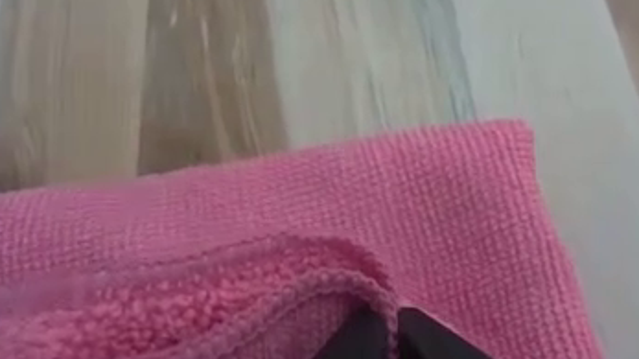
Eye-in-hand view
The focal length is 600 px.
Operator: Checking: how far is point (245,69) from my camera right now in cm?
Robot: Approx. 16.5 cm
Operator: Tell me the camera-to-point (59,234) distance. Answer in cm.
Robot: Approx. 13.5 cm
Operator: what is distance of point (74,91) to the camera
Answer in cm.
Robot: Approx. 16.4 cm
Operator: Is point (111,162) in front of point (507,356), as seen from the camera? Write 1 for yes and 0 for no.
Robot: 0
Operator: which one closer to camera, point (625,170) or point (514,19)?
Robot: Point (625,170)
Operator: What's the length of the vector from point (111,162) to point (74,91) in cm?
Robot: Approx. 2.6 cm
